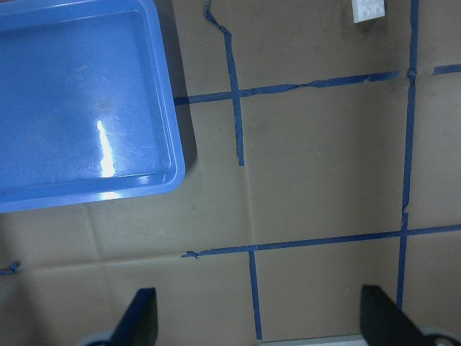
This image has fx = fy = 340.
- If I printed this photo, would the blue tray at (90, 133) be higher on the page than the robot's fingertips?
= yes
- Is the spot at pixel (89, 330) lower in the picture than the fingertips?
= yes
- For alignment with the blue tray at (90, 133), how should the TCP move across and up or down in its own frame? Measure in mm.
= 214 left, 78 up
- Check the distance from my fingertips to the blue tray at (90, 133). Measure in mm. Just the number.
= 397
